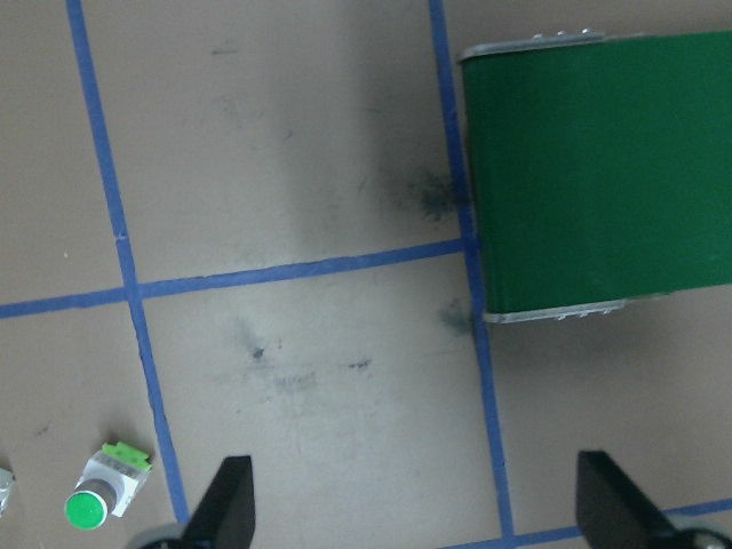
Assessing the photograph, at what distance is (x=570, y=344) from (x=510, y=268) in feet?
0.381

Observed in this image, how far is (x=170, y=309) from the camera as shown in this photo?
378 millimetres

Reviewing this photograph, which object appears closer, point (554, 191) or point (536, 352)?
point (554, 191)

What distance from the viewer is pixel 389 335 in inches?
15.22

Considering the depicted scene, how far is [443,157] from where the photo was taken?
0.373 metres

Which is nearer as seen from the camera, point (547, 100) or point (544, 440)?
point (547, 100)

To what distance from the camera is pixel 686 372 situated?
0.399m

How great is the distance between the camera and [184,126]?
1.195ft

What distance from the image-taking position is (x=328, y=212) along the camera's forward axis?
375 mm

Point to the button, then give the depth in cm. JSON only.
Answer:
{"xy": [106, 486], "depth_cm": 34.0}

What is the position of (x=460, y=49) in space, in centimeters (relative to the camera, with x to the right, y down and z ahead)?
(6.1, -15.3, 36.5)

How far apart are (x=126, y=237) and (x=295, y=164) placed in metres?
0.130

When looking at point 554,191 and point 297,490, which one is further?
point 297,490

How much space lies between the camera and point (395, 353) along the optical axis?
0.388 meters

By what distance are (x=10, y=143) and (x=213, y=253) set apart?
0.155m

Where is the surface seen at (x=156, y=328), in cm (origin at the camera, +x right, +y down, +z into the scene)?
(-15.5, 4.1, 37.9)

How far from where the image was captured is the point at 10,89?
357 millimetres

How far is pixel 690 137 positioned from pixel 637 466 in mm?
249
